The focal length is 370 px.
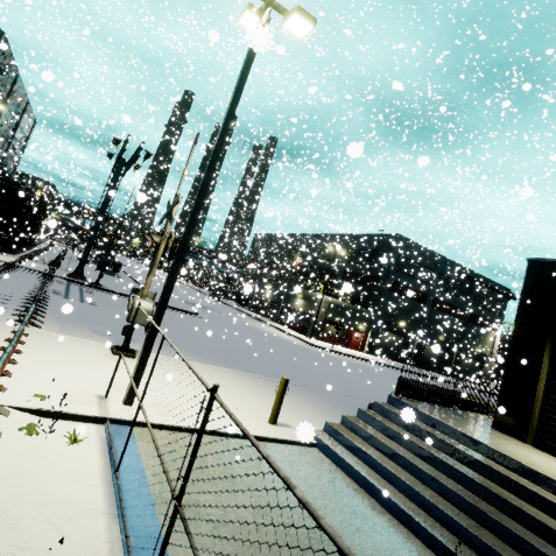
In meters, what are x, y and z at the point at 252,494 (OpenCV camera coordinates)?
(-0.43, 3.49, 6.47)

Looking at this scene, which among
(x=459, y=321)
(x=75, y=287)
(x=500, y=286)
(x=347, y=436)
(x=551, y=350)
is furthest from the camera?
(x=500, y=286)

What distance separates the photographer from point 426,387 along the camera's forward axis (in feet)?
38.6

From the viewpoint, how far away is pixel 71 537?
434 centimetres

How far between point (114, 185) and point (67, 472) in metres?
24.1

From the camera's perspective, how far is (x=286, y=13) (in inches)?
338

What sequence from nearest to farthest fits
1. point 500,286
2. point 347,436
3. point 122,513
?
point 122,513
point 347,436
point 500,286

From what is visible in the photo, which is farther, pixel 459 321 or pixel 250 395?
pixel 459 321

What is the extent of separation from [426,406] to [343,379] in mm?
11329

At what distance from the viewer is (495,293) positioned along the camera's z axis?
56.7m

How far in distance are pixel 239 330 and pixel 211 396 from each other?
1026 inches

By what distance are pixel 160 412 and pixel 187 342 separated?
10.1 metres

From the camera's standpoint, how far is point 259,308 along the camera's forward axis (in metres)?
53.2

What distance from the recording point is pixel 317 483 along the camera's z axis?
7715 millimetres

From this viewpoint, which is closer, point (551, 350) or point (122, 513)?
point (122, 513)

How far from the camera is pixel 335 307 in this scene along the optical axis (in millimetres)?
42518

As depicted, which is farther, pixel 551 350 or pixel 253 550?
pixel 551 350

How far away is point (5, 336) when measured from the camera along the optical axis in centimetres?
950

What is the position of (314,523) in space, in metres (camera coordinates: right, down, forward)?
(0.55, 3.79, 6.27)

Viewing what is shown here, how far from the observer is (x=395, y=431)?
9.61 metres

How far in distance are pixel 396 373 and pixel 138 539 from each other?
34.7 metres

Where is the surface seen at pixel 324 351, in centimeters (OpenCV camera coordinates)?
(419, 649, 3486)

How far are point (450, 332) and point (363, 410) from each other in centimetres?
4699
